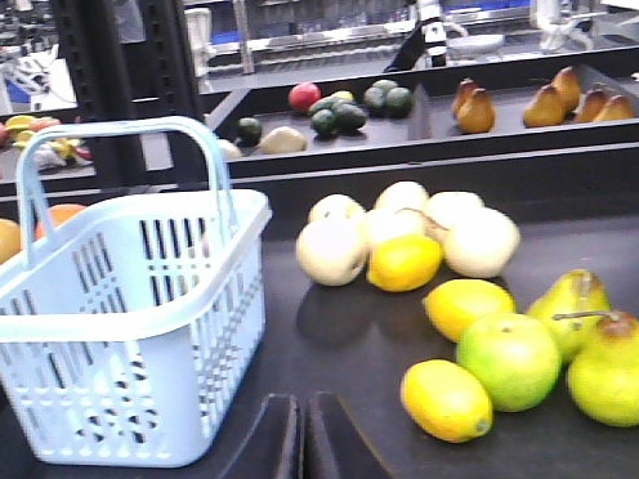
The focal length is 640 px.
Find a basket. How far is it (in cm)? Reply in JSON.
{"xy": [121, 327], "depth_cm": 42.1}
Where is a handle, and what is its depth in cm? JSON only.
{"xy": [32, 200], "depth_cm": 56.2}
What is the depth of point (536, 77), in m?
1.63
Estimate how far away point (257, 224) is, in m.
0.59
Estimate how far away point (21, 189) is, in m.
0.55
